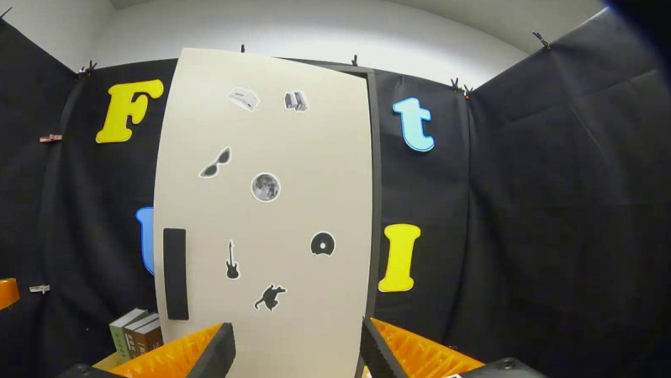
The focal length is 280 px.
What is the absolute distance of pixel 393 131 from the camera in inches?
40.63

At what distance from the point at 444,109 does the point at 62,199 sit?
164.9cm

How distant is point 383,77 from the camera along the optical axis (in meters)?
1.081

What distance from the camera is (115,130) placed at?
2.417ft

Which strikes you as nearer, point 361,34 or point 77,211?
point 77,211

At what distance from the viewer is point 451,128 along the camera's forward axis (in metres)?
1.116

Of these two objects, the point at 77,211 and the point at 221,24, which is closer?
the point at 77,211

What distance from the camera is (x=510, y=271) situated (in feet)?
2.513

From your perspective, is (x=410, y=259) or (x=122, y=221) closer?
(x=122, y=221)

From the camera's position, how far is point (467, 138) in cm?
109.4

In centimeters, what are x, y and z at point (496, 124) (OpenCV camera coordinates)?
(65.4, -29.6, 91.0)

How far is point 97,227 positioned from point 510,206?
147.6 centimetres

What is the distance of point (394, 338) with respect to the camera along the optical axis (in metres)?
0.116

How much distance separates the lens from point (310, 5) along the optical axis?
1.318 m

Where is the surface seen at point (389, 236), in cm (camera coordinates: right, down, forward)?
(20.6, 19.5, 97.4)

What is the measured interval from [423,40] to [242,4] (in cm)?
123.2

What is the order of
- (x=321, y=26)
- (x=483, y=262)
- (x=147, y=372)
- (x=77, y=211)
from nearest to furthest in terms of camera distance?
(x=147, y=372) → (x=77, y=211) → (x=483, y=262) → (x=321, y=26)

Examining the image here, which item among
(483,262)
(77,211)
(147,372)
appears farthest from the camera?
(483,262)

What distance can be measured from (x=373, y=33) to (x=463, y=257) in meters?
1.525

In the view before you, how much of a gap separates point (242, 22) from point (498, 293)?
5.960ft

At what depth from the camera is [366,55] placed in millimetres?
1347

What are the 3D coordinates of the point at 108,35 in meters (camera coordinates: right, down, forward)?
(-1.087, -0.937, 0.764)
